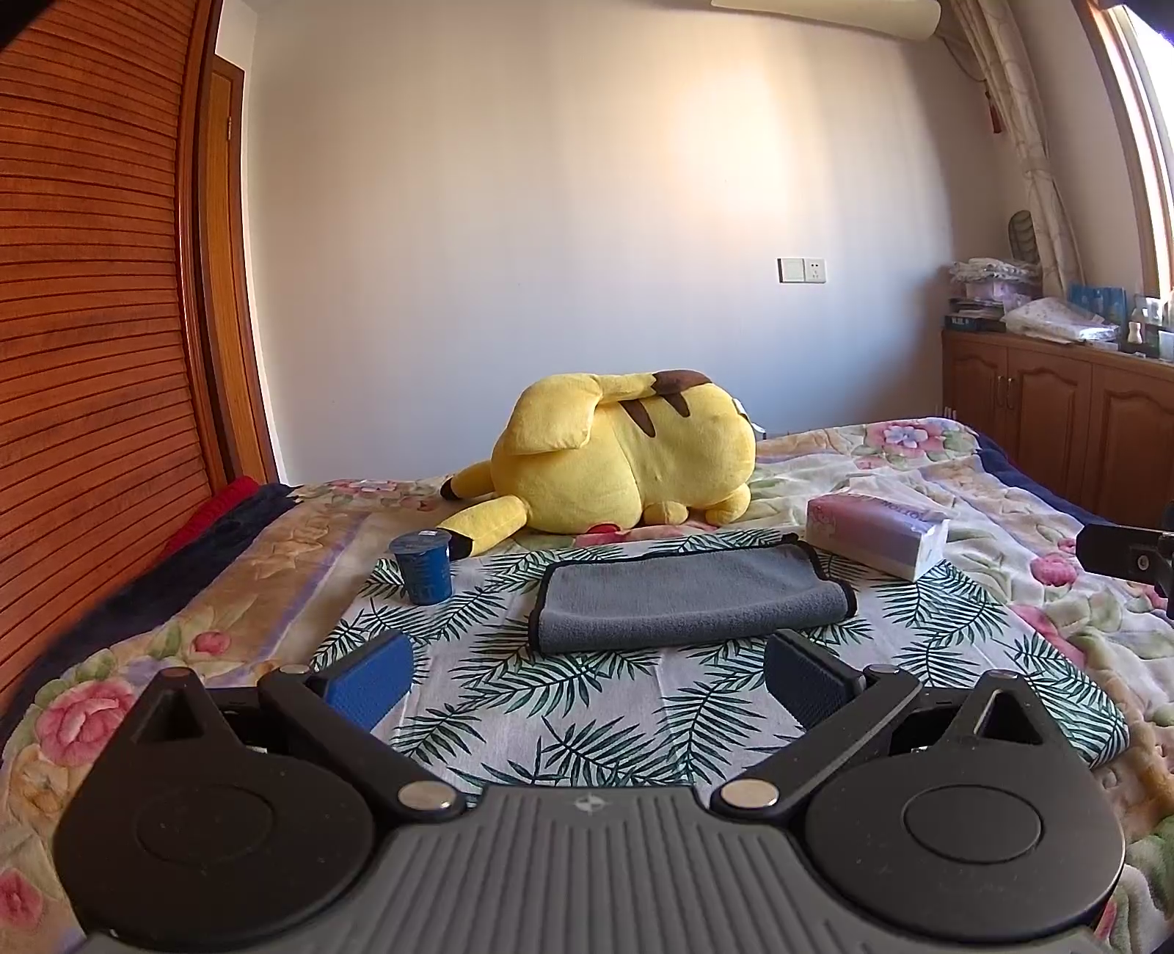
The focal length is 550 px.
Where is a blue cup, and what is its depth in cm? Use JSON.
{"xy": [423, 566], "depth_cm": 53.5}
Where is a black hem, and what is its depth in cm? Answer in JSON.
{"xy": [535, 618], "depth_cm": 45.7}
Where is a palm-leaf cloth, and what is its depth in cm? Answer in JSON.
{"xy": [588, 705], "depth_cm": 38.2}
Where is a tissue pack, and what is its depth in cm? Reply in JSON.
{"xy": [874, 533], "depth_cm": 52.4}
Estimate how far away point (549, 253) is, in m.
1.57
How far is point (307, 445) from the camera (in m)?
1.75
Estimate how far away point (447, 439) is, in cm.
175.9
